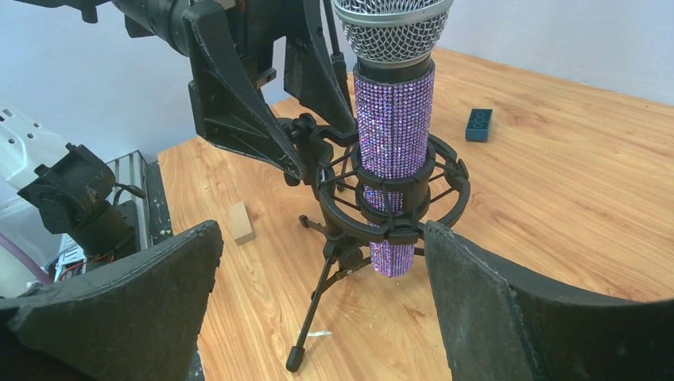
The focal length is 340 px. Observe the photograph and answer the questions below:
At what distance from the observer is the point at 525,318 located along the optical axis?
68 mm

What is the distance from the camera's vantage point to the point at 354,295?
14.19 inches

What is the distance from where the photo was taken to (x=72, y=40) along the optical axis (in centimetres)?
59.1

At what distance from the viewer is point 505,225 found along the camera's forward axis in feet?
1.279

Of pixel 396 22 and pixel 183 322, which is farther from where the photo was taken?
pixel 396 22

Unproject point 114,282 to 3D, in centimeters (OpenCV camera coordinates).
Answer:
(-5.2, 2.3, 8.1)

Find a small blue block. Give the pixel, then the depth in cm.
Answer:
[478, 124], 51.7 cm

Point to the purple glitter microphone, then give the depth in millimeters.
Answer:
(393, 135), 179 millimeters

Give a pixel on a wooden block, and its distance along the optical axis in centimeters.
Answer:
(238,221), 47.2 centimeters

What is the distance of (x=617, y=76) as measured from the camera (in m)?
0.533

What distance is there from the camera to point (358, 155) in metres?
0.218

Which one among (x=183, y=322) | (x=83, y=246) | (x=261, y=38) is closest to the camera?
(x=183, y=322)

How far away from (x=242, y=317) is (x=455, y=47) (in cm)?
75.0

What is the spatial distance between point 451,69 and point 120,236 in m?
0.695

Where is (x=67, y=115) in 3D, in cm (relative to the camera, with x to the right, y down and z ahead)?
(-51.2, -14.1, 65.1)

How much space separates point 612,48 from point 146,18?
0.640m

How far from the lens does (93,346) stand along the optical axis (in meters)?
0.071

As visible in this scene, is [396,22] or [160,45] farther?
[160,45]

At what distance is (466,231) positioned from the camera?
0.393m

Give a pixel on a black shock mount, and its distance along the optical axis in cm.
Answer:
[389,202], 21.0 cm

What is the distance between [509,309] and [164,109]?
783mm
